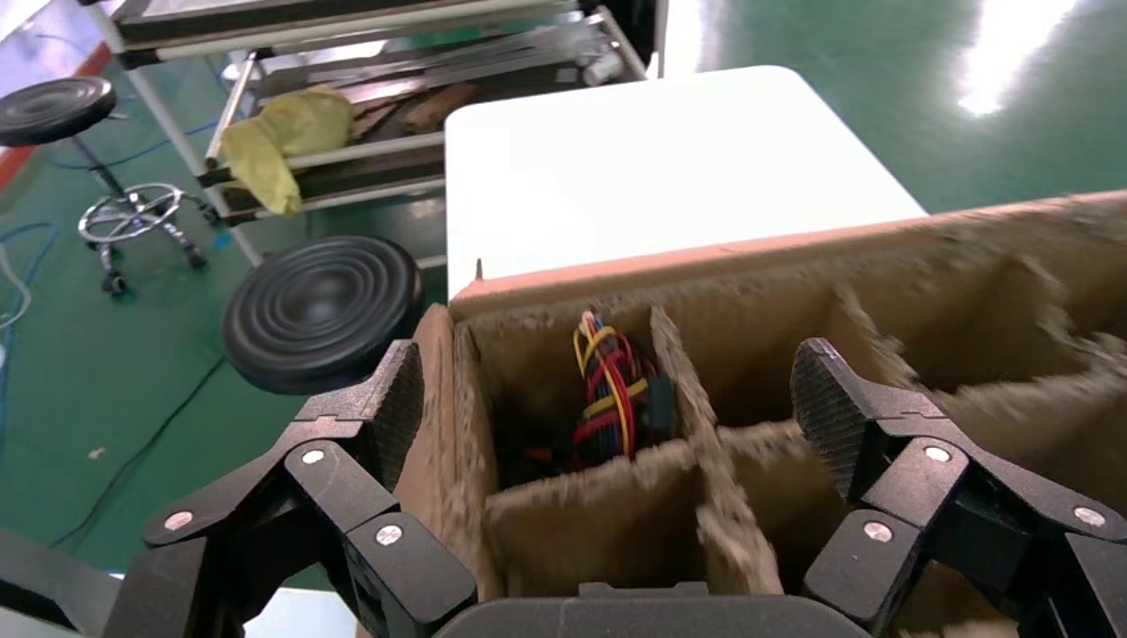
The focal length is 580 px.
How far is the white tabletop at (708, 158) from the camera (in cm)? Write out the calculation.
Physical size: about 58.9 cm
Edge pixels: (447, 204), (853, 133)
Size in the image = sqrt((853 - 447)^2 + (204 - 133)^2) = 412 px
Distance from the camera = focal length * physical size / size in the image = 580 * 58.9 / 412 = 82.9 cm
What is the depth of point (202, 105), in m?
2.72
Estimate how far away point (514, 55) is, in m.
1.76
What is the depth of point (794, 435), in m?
0.23
